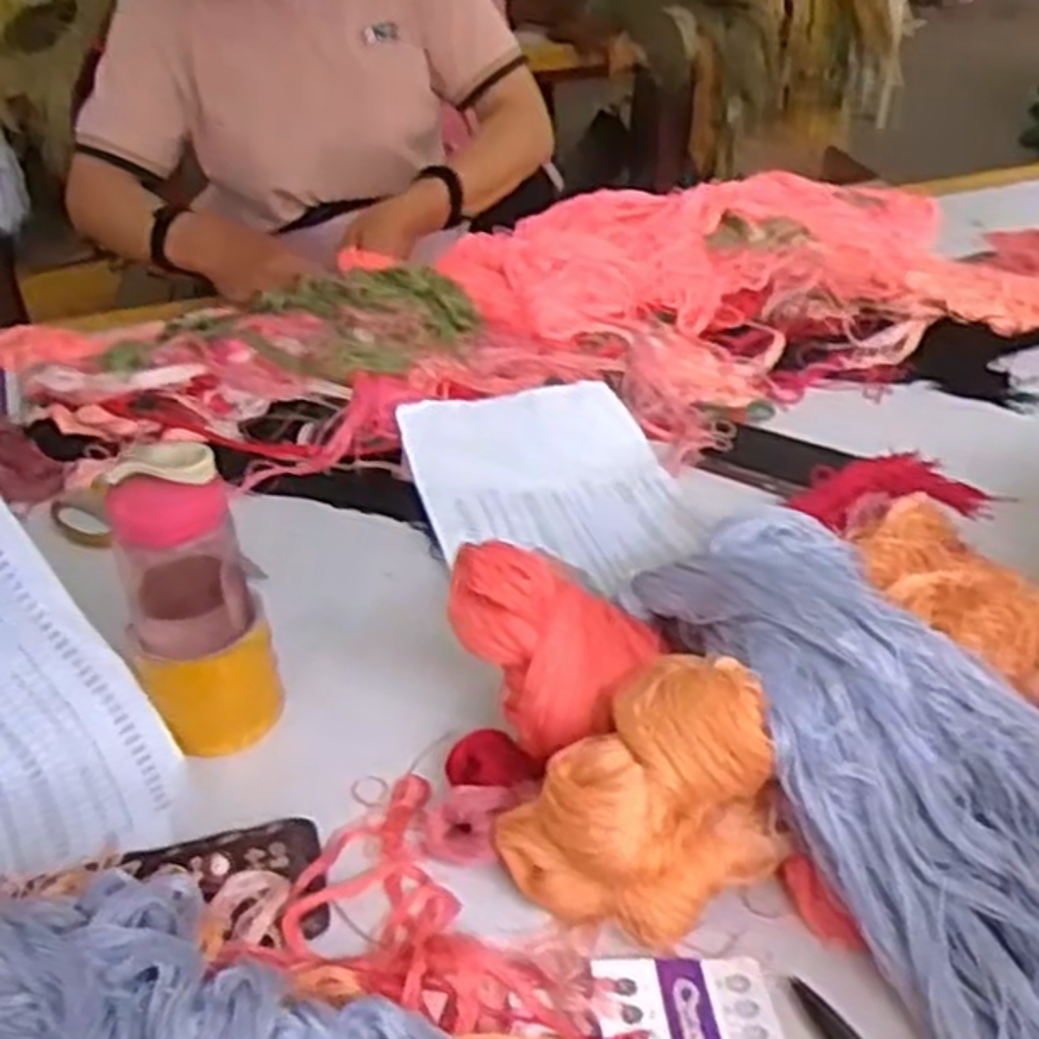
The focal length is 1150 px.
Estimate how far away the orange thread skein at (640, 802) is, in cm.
57.4
